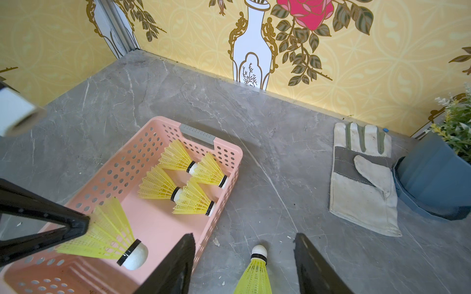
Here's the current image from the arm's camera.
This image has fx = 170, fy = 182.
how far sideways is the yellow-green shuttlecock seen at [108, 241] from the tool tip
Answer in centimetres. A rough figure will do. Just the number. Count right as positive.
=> -13
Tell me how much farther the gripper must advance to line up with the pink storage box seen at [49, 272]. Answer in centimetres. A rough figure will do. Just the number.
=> 8
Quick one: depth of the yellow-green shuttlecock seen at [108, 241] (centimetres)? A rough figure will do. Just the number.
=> 16
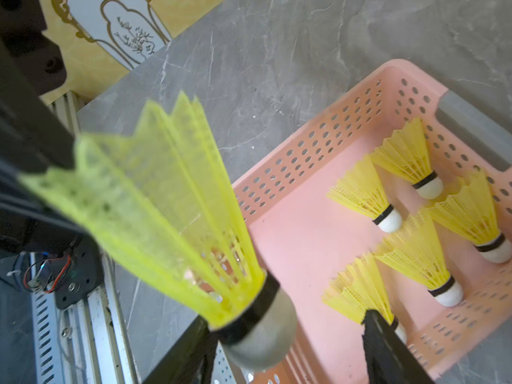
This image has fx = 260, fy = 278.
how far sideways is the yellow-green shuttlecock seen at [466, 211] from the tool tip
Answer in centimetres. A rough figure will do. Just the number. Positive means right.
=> 17
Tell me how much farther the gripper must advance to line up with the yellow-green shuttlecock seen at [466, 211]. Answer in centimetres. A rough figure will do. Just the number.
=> 14
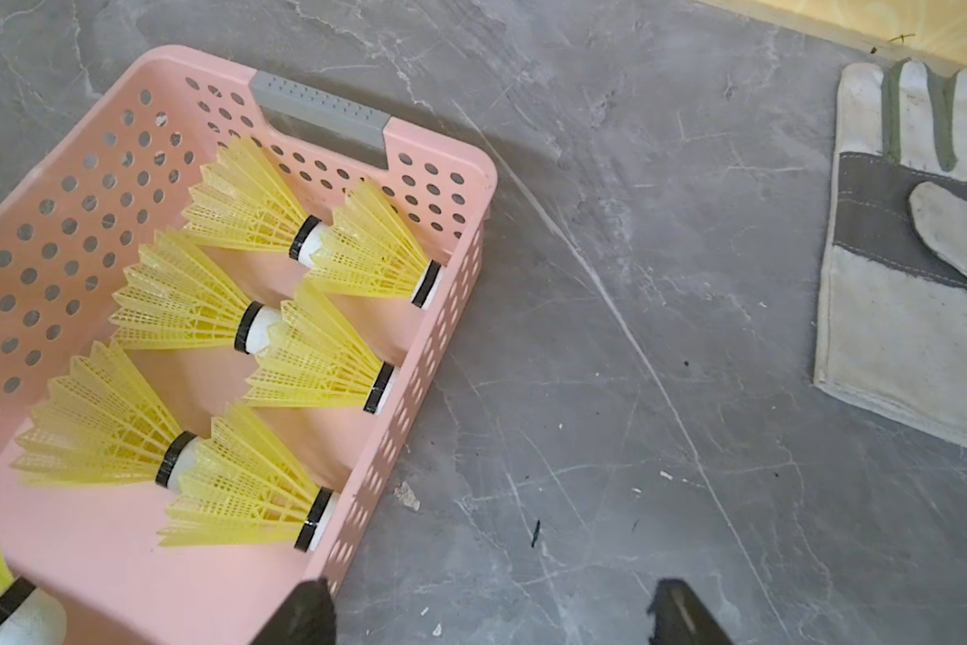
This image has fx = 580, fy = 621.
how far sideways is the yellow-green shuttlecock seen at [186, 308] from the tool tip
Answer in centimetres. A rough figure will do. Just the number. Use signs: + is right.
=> -16
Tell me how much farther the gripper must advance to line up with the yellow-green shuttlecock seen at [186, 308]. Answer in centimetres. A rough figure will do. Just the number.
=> 20
